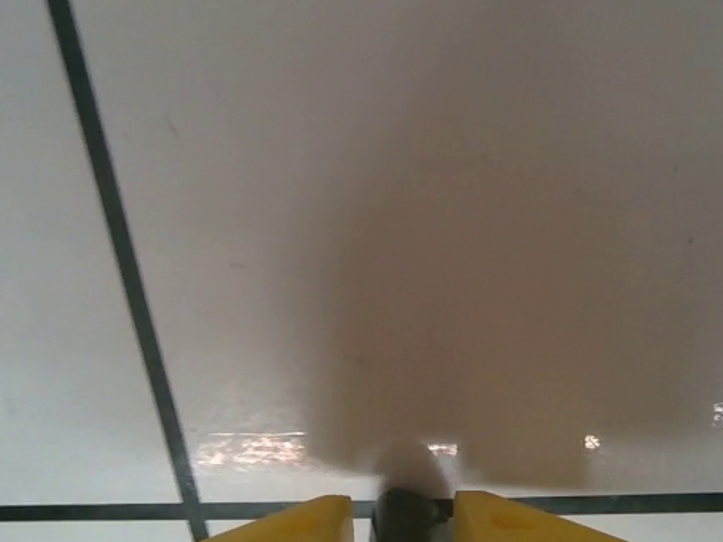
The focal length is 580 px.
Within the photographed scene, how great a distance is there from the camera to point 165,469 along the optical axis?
0.110 meters

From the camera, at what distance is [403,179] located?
3.44 inches

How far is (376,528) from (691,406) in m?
0.056

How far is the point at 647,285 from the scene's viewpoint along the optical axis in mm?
85

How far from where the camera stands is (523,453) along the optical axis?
0.096m

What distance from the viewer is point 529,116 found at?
0.268 ft

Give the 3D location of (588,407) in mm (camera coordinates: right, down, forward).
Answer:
(37, 22, 92)

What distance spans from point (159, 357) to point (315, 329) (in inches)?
1.15

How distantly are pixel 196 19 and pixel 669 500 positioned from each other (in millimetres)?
107

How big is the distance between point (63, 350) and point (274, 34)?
0.067m

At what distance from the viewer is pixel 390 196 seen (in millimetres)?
88

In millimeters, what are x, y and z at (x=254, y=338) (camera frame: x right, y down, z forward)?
(-18, 12, 99)

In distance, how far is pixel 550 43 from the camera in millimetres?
79

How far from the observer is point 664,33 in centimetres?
7.6

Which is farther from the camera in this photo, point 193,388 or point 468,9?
point 193,388

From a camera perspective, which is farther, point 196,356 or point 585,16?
point 196,356
